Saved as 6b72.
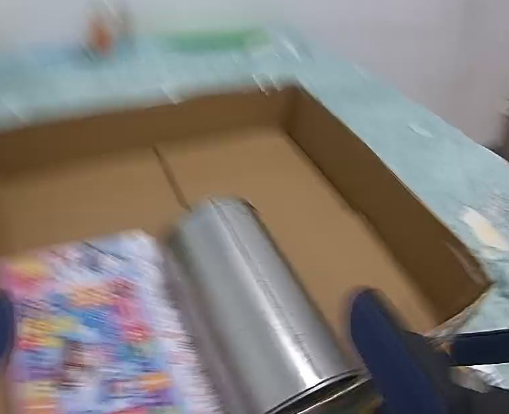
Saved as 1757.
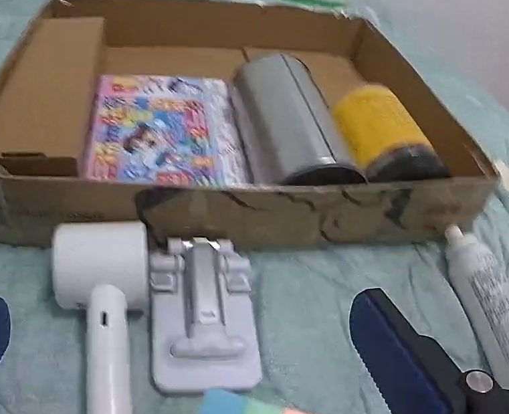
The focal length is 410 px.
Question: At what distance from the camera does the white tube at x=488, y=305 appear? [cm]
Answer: 28.4 cm.

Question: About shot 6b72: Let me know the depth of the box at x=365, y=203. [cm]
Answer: 42.2 cm.

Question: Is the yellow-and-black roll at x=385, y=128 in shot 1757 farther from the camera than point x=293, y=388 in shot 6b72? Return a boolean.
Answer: True

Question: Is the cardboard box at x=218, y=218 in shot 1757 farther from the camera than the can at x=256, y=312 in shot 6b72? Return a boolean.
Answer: True

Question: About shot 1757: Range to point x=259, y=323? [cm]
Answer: 27.3 cm.

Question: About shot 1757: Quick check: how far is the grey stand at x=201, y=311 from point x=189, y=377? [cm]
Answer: 4.2 cm.

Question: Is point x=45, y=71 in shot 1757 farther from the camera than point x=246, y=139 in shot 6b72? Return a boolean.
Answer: False

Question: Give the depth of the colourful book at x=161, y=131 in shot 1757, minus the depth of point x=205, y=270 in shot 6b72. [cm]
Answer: 7.0 cm.

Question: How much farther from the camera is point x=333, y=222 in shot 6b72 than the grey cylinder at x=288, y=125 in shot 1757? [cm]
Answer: 11.9 cm.

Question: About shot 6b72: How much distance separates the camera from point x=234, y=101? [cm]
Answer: 47.6 cm.

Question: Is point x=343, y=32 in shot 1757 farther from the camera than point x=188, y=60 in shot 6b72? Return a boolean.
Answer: False

